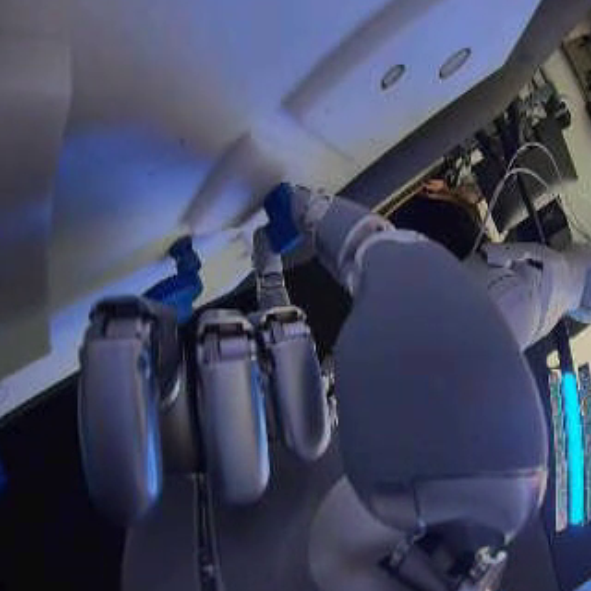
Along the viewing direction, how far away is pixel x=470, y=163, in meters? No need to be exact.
1.01m

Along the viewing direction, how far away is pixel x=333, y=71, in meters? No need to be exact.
0.08m

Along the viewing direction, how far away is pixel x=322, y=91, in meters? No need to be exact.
0.08m

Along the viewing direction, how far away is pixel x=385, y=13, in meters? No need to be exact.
0.06m

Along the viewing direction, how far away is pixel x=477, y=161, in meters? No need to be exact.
1.01m

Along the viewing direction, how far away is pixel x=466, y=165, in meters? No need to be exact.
1.01m

